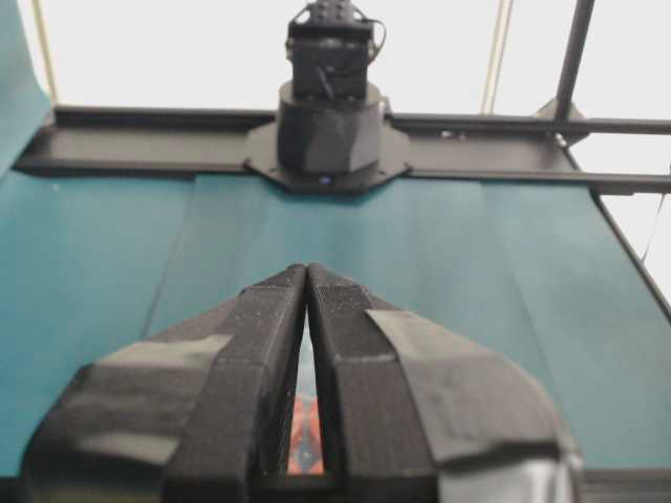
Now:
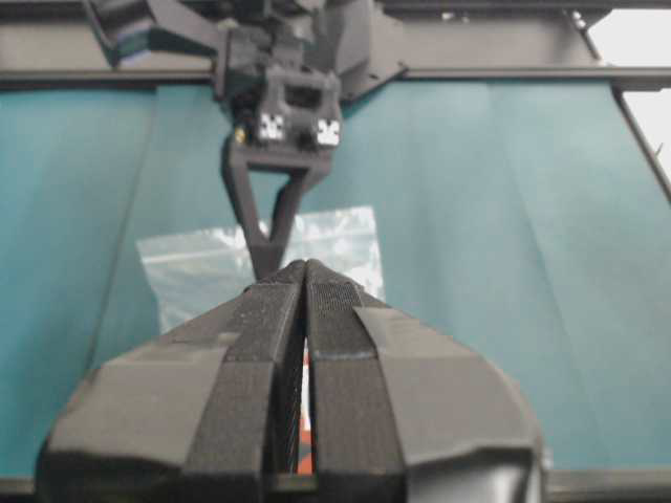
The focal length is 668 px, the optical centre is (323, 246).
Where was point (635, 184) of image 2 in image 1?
[611, 263]
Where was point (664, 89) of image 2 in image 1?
[637, 193]
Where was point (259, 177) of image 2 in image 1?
[282, 247]
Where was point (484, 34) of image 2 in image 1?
[479, 147]
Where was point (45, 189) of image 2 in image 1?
[96, 249]
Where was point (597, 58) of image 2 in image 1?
[577, 168]
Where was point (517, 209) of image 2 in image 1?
[507, 278]
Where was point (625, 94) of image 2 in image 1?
[602, 197]
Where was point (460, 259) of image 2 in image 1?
[457, 314]
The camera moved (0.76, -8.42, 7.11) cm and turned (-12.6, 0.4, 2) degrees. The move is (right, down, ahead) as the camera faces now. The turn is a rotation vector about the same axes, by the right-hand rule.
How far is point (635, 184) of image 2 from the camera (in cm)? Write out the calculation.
Same point in image 1: (611, 263)
Lens distortion: small
With the camera's turn undone = (611, 263) rotated by (12.6, -0.4, -2) degrees = (609, 104)
Disparity in y = 104 - 184 = -80 px
Pixels from centre = 104 - 246 = -142 px
Depth = (focal length * move down - pixels from centre * move ahead) / disparity = (668 * (-8.42) - (-142) * 7.11) / (-80) = (-5624.56 - (-1009.62)) / (-80) = -4614.94 / (-80) = 57.7 cm
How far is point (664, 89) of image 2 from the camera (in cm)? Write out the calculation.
Same point in image 1: (637, 193)
Lens distortion: small
With the camera's turn undone = (637, 193) rotated by (12.6, -0.4, -2) degrees = (641, 29)
Disparity in y = 29 - 89 = -60 px
Pixels from centre = 29 - 246 = -217 px
Depth = (focal length * move down - pixels from centre * move ahead) / disparity = (668 * (-8.42) - (-217) * 7.11) / (-60) = (-5624.56 - (-1542.87)) / (-60) = -4081.69 / (-60) = 68.0 cm
